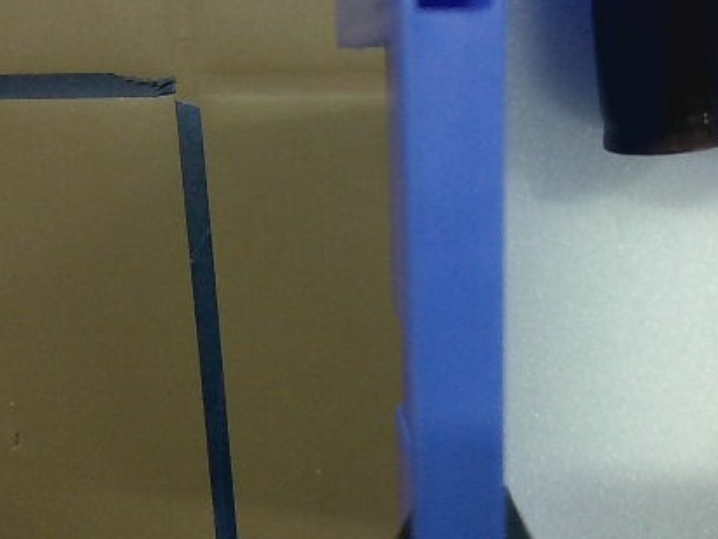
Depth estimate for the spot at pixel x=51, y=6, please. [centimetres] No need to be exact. 33
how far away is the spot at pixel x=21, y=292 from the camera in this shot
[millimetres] 363
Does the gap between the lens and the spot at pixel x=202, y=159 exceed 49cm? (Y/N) N
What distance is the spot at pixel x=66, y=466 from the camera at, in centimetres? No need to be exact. 38
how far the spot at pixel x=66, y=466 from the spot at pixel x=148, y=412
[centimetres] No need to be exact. 5
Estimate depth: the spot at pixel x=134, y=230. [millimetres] 343
